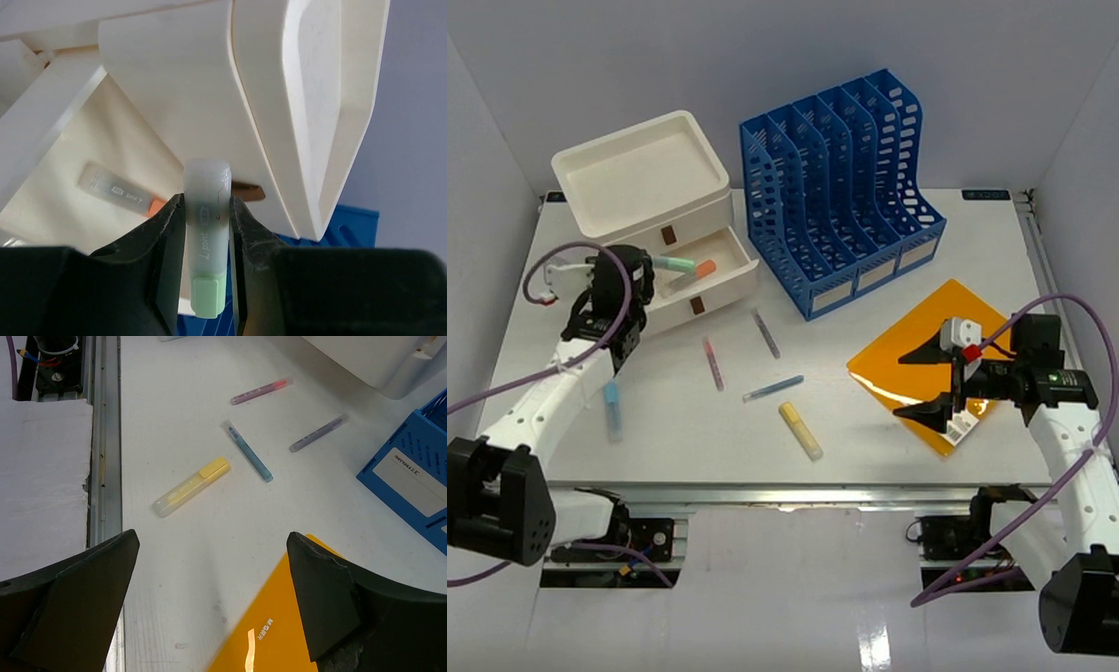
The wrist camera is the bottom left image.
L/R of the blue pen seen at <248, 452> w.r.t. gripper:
right
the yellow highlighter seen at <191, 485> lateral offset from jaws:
left 3.8 centimetres
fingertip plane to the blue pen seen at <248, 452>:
22.9 centimetres
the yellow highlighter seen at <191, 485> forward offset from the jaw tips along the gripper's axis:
16.7 centimetres
